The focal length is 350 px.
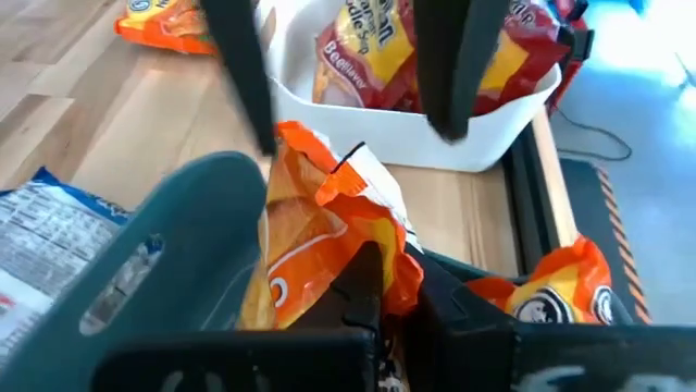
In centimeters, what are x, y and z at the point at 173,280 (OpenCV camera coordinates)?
(-9.3, 4.3, 17.8)

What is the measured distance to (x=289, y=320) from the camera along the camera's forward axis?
0.108 m

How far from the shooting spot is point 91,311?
0.140 meters

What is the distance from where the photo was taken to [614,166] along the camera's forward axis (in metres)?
1.388

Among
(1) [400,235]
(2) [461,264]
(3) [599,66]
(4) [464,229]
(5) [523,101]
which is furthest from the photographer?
(3) [599,66]

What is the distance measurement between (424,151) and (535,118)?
0.101 meters

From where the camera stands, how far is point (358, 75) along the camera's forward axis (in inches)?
9.24

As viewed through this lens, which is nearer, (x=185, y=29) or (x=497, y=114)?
(x=497, y=114)

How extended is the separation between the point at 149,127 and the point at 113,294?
0.592ft

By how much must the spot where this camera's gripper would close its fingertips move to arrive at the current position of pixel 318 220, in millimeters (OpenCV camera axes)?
(-23, -10, 7)

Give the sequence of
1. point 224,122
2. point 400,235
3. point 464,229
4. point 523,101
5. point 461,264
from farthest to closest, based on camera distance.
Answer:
point 224,122
point 464,229
point 523,101
point 461,264
point 400,235

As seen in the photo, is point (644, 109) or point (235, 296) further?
point (644, 109)

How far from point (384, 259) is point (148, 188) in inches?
8.92

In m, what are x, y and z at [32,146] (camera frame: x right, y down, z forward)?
(-0.253, -0.039, 0.272)

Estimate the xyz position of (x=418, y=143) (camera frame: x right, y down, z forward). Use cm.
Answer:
(4.3, -3.7, 24.4)

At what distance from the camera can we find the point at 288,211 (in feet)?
0.406

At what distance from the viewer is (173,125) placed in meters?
0.287

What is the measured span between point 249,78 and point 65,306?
0.126 meters

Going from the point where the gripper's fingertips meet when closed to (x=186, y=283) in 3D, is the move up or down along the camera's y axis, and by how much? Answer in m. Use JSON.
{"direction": "down", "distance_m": 0.028}

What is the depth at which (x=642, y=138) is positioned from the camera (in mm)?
1478

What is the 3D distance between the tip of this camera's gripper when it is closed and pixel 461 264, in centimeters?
7.9

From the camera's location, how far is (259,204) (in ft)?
0.650

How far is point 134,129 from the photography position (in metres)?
0.284

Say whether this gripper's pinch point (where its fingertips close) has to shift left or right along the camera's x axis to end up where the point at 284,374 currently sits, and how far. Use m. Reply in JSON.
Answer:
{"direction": "left", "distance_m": 0.018}

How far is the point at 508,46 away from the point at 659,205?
1.503 metres

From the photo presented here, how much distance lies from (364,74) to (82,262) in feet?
0.647

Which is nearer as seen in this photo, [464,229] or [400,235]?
[400,235]
